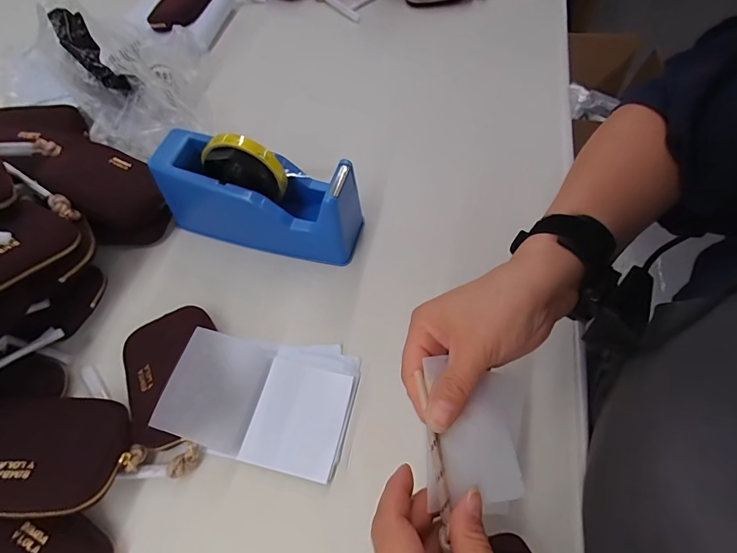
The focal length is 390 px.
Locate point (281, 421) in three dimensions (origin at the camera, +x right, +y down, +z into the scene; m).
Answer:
(-0.075, 0.127, 0.343)

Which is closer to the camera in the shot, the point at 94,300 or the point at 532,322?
the point at 532,322

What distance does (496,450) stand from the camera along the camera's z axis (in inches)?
9.49

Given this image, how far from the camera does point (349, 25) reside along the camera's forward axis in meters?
0.67

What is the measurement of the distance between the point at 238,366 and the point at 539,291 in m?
0.25

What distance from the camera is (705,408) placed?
21.2 centimetres

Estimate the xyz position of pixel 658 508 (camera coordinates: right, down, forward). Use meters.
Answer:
(0.157, 0.126, 0.213)

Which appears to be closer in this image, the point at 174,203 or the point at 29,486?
the point at 29,486

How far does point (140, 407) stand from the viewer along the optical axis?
32.6 cm

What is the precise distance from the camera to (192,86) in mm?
562

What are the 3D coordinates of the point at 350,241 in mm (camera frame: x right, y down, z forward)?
(-18, -36, 408)

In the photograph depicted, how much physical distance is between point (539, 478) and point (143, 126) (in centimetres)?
56.1

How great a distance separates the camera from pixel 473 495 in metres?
0.22

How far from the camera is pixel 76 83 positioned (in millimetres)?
468

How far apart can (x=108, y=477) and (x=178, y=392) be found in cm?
7.4

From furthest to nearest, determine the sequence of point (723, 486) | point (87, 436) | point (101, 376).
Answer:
point (101, 376)
point (87, 436)
point (723, 486)

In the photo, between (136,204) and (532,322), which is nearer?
(532,322)

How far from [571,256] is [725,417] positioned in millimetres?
113

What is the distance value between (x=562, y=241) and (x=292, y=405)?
255mm

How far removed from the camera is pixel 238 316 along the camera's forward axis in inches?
17.88

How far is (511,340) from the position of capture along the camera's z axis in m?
0.24

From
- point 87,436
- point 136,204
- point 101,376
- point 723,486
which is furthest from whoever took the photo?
point 136,204
